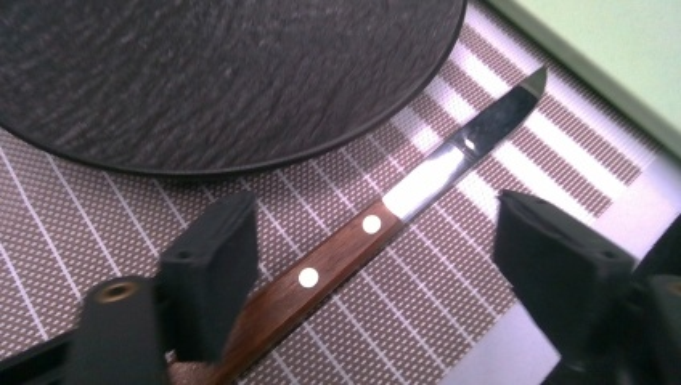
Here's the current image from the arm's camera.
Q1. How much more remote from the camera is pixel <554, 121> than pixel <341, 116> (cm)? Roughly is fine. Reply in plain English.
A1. Just about 3 cm.

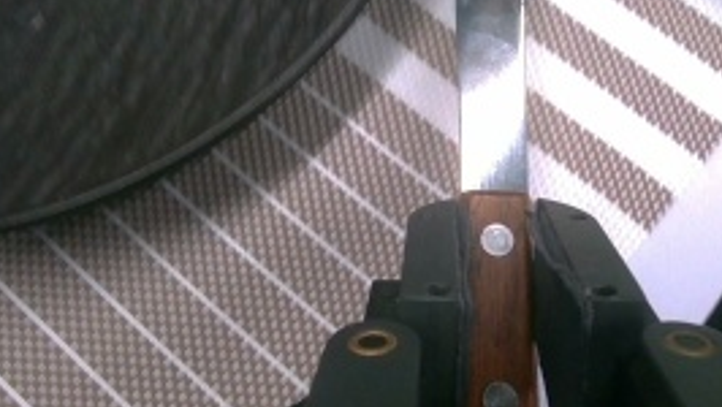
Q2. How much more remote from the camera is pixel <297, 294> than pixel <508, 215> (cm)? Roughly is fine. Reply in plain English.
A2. Just about 4 cm.

